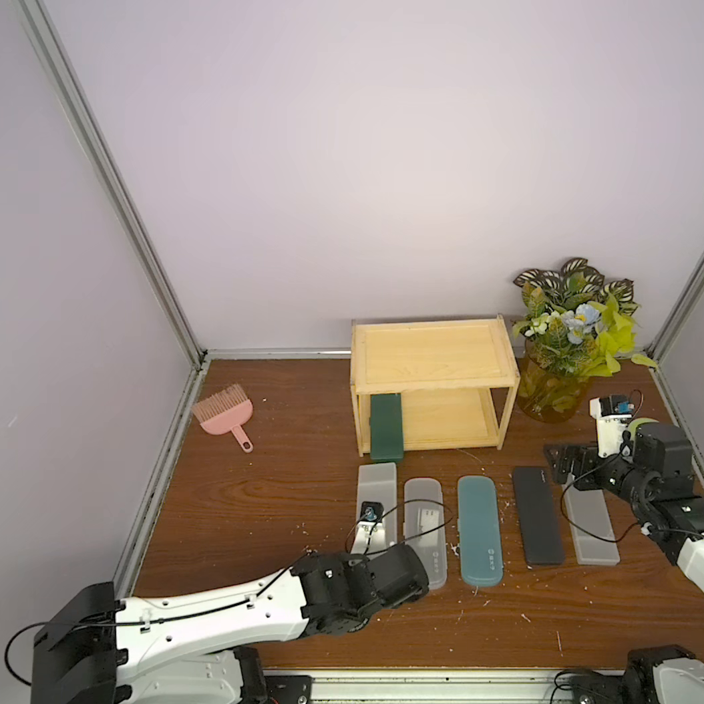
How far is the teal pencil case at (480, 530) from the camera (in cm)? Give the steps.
Endpoints: (476, 475), (483, 586)
Actual size ≈ 21.7 cm
Apparent size = √((483 - 476)² + (586 - 475)²) = 111 px
Focal length ≈ 480 px
Distance from the camera = focal length · actual size / apparent size = 480 · 21.7 / 111 = 93.8 cm
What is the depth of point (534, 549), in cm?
90.3
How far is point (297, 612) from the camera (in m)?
0.512
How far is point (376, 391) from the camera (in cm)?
88.4
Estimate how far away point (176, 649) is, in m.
0.447
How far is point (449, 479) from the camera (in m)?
0.993
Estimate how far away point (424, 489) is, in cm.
97.7
